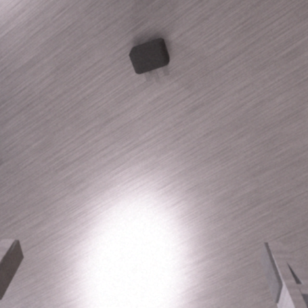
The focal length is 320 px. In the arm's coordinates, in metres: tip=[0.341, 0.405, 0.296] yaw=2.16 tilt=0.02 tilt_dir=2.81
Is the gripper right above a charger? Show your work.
Charger: at (150, 58)
Spot straight below the gripper: (157, 65)
Offset right in the picture ≈ -0.007 m
Offset up in the picture ≈ 0.015 m
Picture right, in the arm's axes = (cos(yaw), sin(yaw)) = (cos(2.16), sin(2.16)) = (-0.556, 0.831)
Picture up, in the arm's axes = (-sin(yaw), cos(yaw)) = (-0.831, -0.556)
Move = offset right · picture right + offset up · picture up = -0.007 · (-0.556, 0.831) + 0.015 · (-0.831, -0.556) = (-0.009, -0.014) m
New position = tip + move = (0.341, 0.405) + (-0.009, -0.014) = (0.332, 0.391) m
Distance to move = √((-0.009)² + (-0.014)²) = 0.017 m
Lined up (within 0.02 m)? 0.017 < 0.02, so yes
